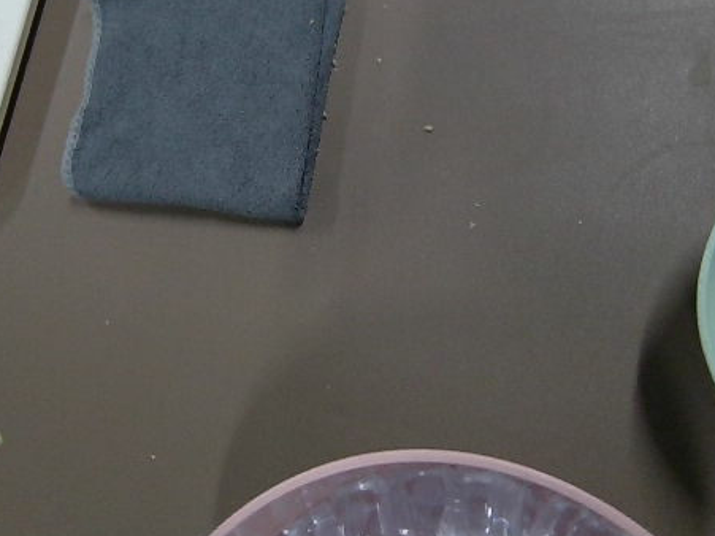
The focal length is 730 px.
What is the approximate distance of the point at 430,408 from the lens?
1.047ft

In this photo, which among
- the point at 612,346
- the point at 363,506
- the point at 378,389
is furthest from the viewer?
the point at 378,389

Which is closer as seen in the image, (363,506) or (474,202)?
(363,506)

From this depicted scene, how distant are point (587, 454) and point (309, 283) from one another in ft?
0.464

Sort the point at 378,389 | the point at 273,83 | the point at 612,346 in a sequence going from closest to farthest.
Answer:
the point at 612,346
the point at 378,389
the point at 273,83

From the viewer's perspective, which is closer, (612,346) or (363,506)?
(363,506)

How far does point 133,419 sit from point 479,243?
0.182m

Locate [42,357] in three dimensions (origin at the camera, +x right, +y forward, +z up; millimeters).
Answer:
(-156, 366, -44)

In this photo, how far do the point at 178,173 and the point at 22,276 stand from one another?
0.330 ft

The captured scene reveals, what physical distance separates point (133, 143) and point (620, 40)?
0.759 feet

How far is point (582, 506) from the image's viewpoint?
0.215 metres

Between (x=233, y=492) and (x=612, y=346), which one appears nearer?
(x=612, y=346)

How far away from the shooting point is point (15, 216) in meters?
0.381

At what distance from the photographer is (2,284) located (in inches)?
14.83

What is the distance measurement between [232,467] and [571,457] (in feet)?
0.492

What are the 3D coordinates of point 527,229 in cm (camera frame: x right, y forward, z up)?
(7.4, 32.0, 1.7)

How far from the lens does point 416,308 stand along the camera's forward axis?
1.072 feet

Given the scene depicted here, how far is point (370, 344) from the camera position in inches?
12.95

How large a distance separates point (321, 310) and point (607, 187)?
138mm

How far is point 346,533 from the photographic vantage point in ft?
0.824

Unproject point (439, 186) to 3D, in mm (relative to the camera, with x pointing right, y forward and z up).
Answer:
(37, 332, 37)

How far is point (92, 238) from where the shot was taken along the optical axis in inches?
14.50

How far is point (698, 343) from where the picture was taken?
29.8cm
